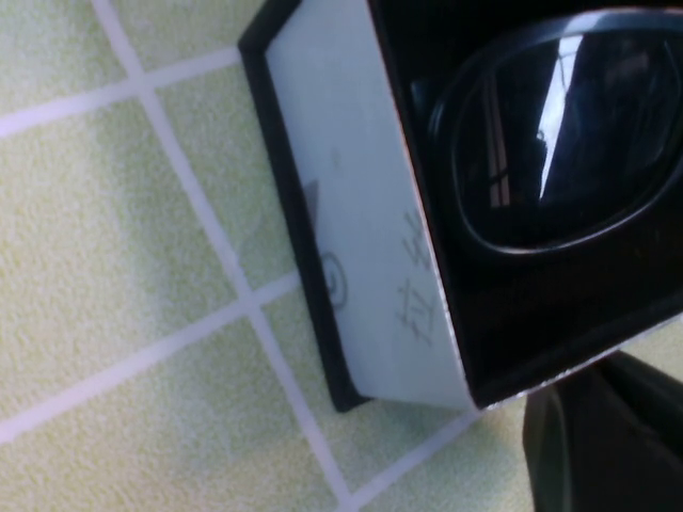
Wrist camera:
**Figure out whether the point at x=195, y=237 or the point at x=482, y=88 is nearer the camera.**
the point at x=482, y=88

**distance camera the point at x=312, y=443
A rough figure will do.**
Looks like 124 millimetres.

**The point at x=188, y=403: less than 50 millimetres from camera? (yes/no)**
No.

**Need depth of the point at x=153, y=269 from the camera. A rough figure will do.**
Estimated at 116 millimetres.

